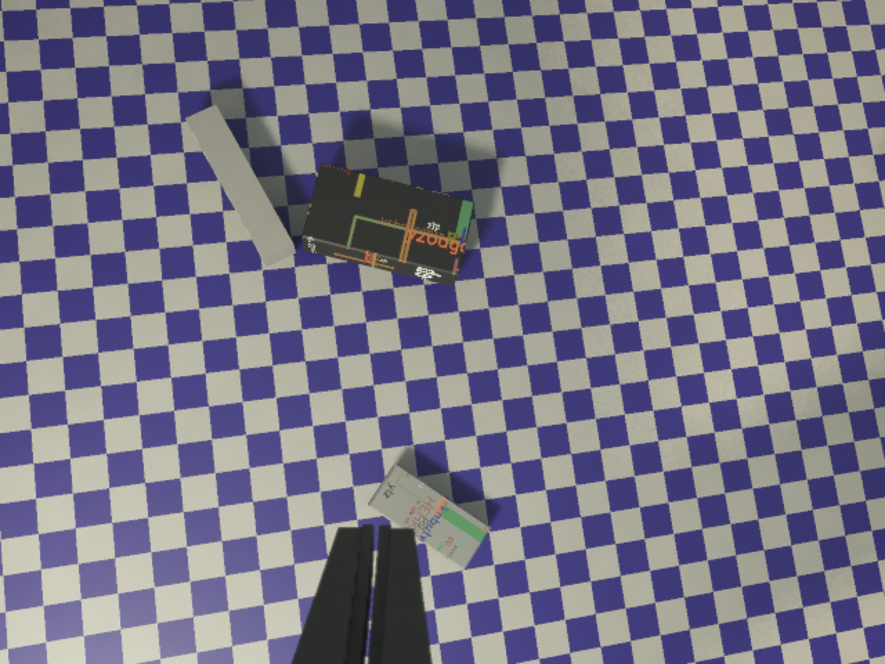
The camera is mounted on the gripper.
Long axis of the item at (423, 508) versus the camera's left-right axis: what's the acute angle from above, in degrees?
34
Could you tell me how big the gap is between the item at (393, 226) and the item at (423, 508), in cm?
9
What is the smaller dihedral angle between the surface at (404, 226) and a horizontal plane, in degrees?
0
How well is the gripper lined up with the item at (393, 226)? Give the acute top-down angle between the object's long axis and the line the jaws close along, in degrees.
11
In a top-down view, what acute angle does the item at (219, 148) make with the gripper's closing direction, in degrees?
59
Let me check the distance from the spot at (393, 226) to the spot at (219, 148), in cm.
9
